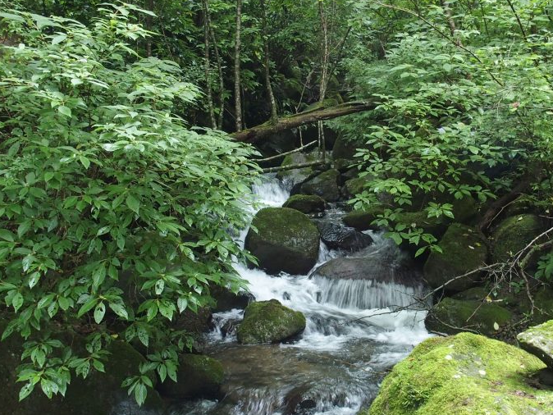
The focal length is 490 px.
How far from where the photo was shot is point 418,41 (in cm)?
708

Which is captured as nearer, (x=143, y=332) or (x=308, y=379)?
(x=143, y=332)

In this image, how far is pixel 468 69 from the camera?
619 cm

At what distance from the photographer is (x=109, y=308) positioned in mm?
5733

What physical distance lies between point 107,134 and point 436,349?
3092mm

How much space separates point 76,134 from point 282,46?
11027 millimetres

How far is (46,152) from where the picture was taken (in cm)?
385

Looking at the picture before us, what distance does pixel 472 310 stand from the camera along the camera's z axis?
632 cm

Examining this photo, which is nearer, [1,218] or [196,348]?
[1,218]

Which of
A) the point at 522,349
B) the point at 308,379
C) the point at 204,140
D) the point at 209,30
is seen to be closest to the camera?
the point at 522,349

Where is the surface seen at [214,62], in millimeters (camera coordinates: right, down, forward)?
(-1430, -3406, 12071)

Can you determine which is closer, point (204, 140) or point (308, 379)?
point (204, 140)

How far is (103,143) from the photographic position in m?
3.98

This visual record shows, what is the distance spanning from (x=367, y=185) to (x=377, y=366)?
2.34m

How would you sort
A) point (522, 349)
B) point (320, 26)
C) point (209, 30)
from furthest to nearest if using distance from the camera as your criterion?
point (320, 26) > point (209, 30) > point (522, 349)

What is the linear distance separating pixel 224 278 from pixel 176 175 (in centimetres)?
104

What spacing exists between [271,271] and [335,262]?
1.16 m

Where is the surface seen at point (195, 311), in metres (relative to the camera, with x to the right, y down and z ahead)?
(-0.70, 0.91, 4.30)

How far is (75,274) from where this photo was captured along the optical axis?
4057 mm

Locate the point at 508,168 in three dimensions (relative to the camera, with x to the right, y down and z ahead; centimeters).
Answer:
(375, -63, 766)

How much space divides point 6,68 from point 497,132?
5.02m

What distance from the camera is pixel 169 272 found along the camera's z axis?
13.9 ft

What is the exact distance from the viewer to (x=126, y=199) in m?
3.83
